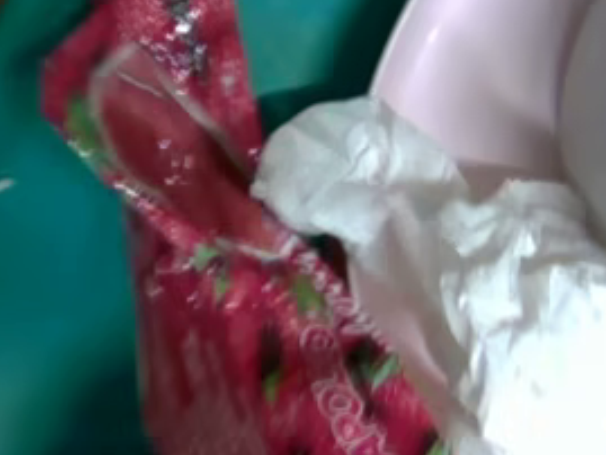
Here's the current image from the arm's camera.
distance from camera to point 206,235?
A) 0.154 m
B) 0.868 m
C) 0.275 m
D) 0.488 m
-> A
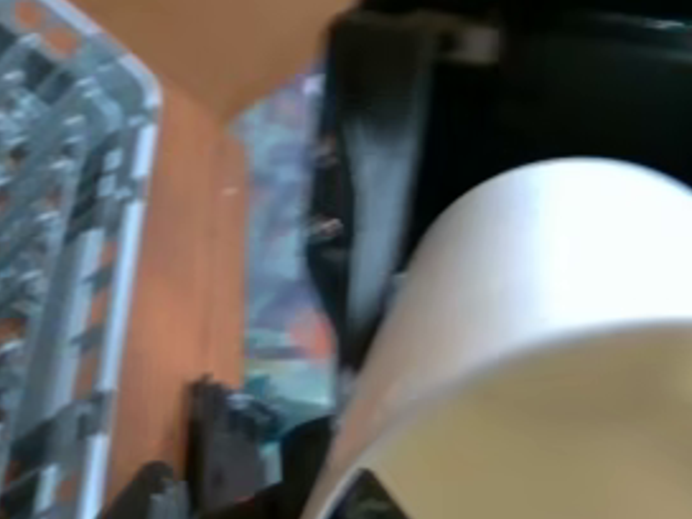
distance from camera to point 459,449?
A) 0.242 m
B) 0.129 m
-> B
